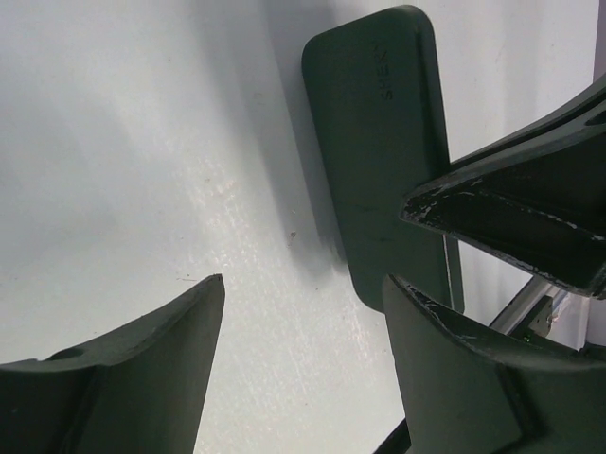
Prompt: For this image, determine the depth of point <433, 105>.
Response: around 6.3 in

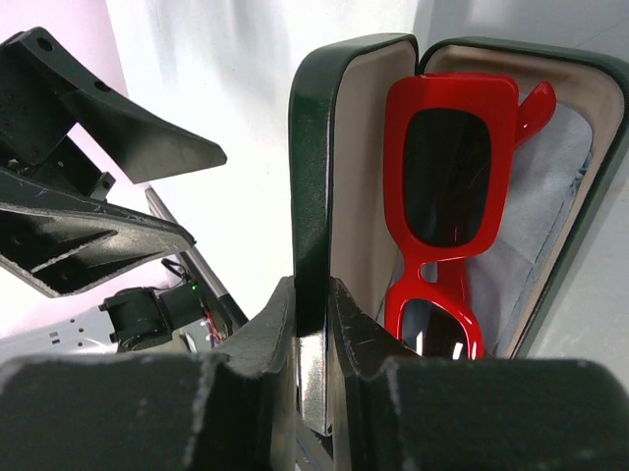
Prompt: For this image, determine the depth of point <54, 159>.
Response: around 9.1 in

